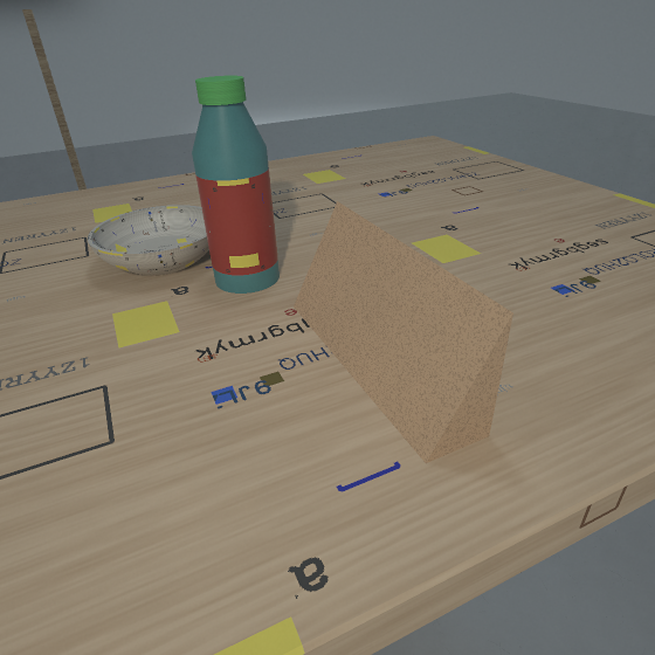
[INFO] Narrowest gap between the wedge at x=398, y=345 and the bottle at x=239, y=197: 3.5 cm
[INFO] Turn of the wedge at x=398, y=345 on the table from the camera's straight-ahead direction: 24°
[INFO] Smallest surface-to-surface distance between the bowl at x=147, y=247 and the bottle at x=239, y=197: 0.8 cm
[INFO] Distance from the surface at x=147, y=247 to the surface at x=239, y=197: 13.9 cm
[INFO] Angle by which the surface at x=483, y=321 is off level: 62°
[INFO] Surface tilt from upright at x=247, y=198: 0°
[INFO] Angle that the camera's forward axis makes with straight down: 57°
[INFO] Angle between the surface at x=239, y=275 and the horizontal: 89°
